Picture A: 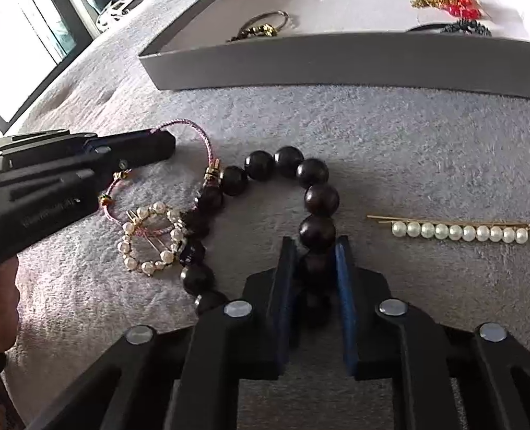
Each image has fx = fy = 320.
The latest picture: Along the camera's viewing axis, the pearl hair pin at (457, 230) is 4.1 inches out.
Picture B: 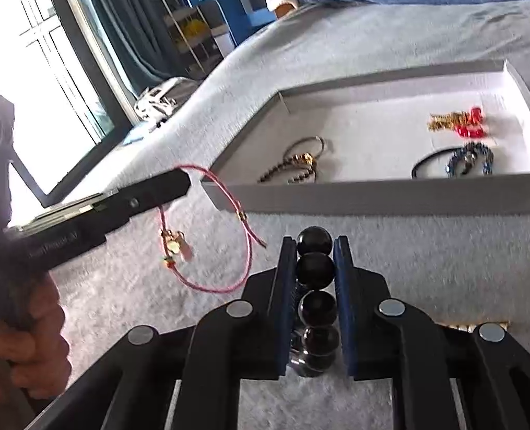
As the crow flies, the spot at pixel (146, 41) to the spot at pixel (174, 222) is 75.3 inches.
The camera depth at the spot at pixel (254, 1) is 70.3 inches.
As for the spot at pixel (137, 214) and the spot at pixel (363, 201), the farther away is the spot at pixel (363, 201).
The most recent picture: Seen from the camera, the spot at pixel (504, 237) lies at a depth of 6.5 inches.
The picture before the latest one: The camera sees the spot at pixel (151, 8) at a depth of 15.9 inches.
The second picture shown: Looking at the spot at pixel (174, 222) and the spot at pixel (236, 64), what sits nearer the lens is the spot at pixel (174, 222).
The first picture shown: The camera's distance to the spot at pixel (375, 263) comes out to 4.5 inches.
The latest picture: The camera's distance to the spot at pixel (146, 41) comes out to 68.9 inches.
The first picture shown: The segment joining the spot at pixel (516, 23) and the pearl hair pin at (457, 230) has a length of 7.4 inches.
